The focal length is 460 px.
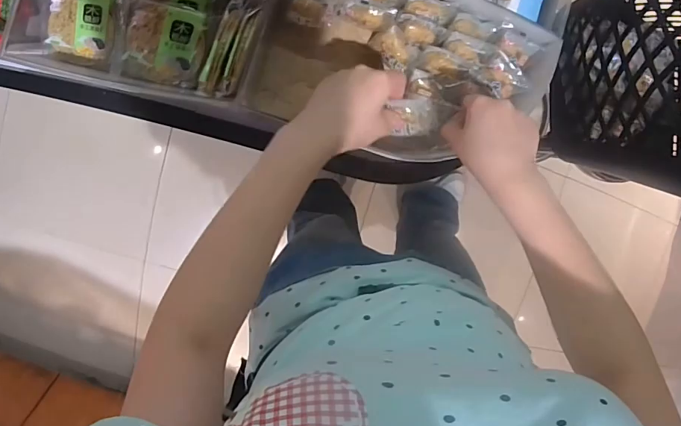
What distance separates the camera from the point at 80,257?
128.5 centimetres

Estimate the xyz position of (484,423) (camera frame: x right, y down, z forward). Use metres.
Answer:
(0.066, 0.098, 0.191)

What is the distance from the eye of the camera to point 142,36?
447 millimetres

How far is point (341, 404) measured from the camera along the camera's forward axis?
0.628ft

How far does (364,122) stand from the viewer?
1.275ft

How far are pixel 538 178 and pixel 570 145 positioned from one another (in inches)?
13.19

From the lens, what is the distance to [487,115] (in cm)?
38.9

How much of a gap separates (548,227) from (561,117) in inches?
15.66

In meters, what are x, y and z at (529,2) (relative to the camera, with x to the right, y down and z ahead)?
(0.211, -0.248, 0.463)

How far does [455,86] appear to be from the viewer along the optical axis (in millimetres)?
490

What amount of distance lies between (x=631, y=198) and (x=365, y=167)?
142.6cm

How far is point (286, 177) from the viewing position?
14.00 inches

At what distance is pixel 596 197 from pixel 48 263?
6.225ft

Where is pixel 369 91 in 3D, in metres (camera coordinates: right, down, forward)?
(0.023, -0.103, 0.382)

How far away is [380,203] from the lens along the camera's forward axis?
136.6 centimetres

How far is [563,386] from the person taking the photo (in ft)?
0.69
